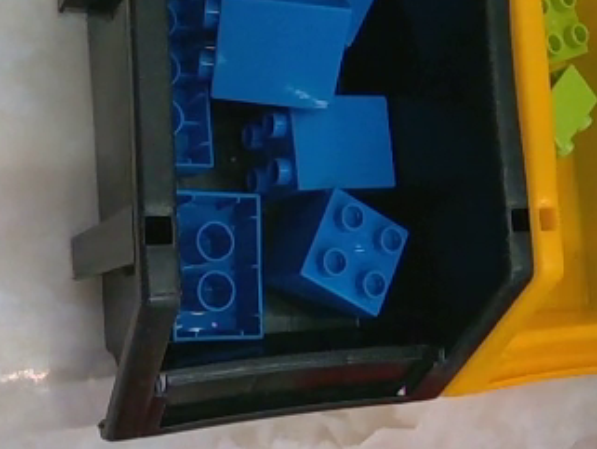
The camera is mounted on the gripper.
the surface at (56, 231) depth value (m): 0.235
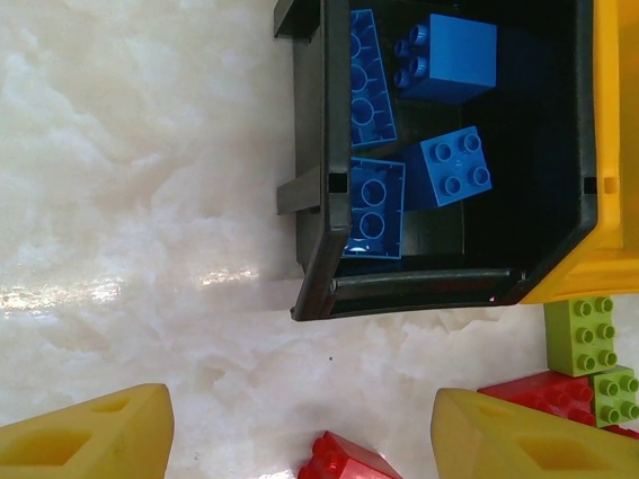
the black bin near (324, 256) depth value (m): 0.164
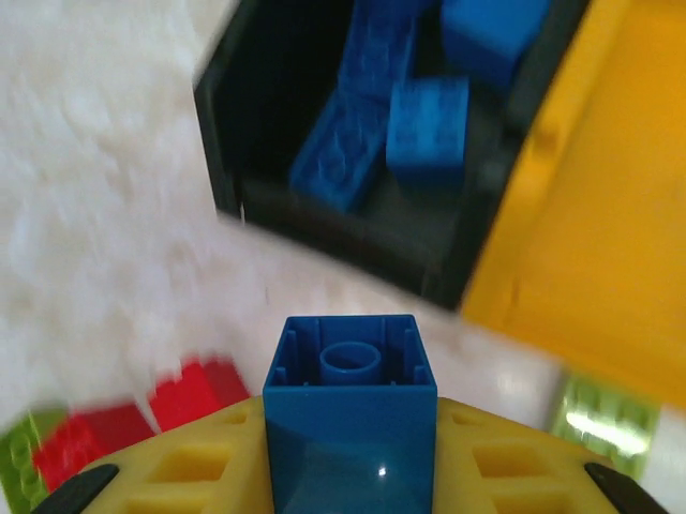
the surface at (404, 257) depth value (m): 0.164
